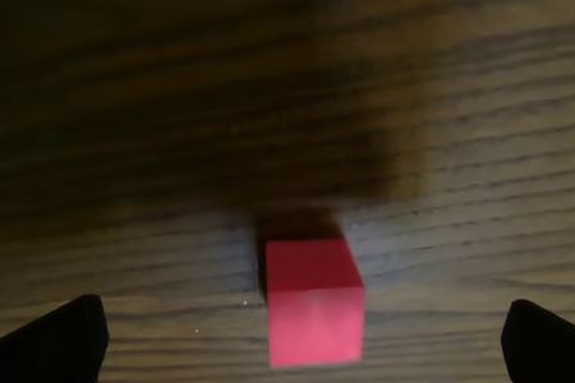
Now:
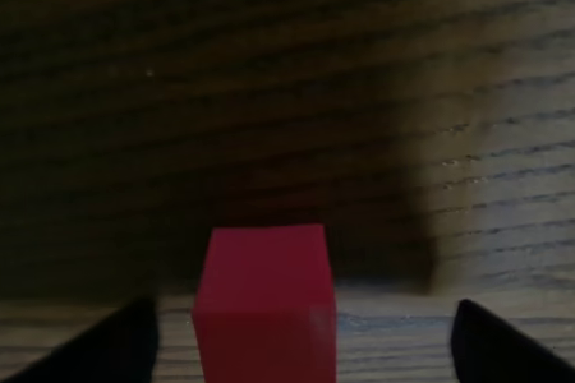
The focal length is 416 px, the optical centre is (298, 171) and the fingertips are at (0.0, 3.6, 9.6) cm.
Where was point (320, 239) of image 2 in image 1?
[346, 247]
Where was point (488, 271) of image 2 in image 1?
[463, 274]
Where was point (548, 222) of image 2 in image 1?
[503, 237]
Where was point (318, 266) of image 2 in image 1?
[349, 264]
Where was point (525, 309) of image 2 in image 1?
[486, 305]
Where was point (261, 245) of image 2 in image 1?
[303, 252]
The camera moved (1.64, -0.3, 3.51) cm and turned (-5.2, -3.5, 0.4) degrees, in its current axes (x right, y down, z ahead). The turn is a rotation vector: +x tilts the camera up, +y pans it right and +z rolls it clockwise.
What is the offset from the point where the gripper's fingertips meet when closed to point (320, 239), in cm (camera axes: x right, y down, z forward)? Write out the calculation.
In image 1: (346, 247)
Lens distortion: small
Without the rotation = (346, 247) rotated by (5.2, 3.5, -0.4) degrees = (372, 209)
Parallax in x = 372 - 320 = 52 px
Pixels from centre = 372 - 298 = 74 px
Depth = (focal length * move right - pixels from centre * move ahead) / parallax = (416 * 1.64 - 74 * 3.51) / 52 = (682.24 - 259.74) / 52 = 422.5 / 52 = 8.1 cm
Right of the camera = (x - centre x) * depth / focal length = (320 - 298) * 8.1 / 416 = 0.4 cm
Down from the camera = (y - centre y) * depth / focal length = (239 - 171) * 8.1 / 416 = 1.3 cm
Offset = (right, down, depth) - fingertips = (0.4, 1.3, 8.1) - (0.0, 3.6, 9.6) = (0.4, -2.3, -1.5) cm
Is that point where the fingertips would close? no
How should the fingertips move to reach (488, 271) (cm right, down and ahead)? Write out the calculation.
In image 1: (463, 274)
Lens distortion: small
Without the rotation = (463, 274) rotated by (5.2, 3.5, -0.4) degrees = (490, 236)
Parallax in y = 236 - 271 = -35 px
Pixels from centre = 236 - 171 = 65 px
Depth = (focal length * move down - pixels from centre * move ahead) / parallax = (416 * (-0.3) - 65 * 3.51) / (-35) = (-124.8 - 228.15) / (-35) = -352.95 / (-35) = 10.1 cm
Right of the camera = (x - centre x) * depth / focal length = (488 - 298) * 10.1 / 416 = 4.6 cm
Down from the camera = (y - centre y) * depth / focal length = (271 - 171) * 10.1 / 416 = 2.4 cm
Offset = (right, down, depth) - fingertips = (4.6, 2.4, 10.1) - (0.0, 3.6, 9.6) = (4.6, -1.2, 0.5) cm
Is that point where the fingertips would close? maybe
